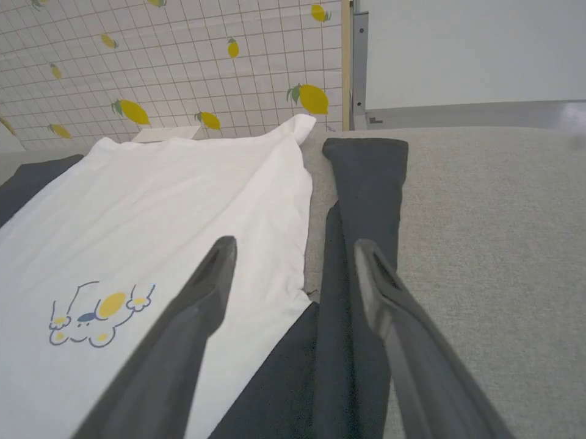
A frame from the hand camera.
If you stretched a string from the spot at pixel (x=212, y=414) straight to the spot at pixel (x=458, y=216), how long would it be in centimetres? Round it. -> 24
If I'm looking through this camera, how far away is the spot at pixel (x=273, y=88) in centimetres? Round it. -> 86
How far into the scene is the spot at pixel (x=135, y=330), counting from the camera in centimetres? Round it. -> 22
